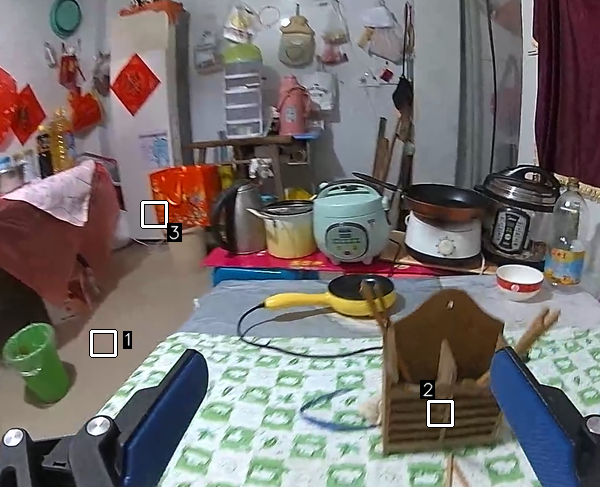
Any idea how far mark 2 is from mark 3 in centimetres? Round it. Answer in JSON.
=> {"estimate_cm": 254}
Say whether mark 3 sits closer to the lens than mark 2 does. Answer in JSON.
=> {"estimate": false}
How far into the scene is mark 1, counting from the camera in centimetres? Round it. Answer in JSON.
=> {"estimate_cm": 144}
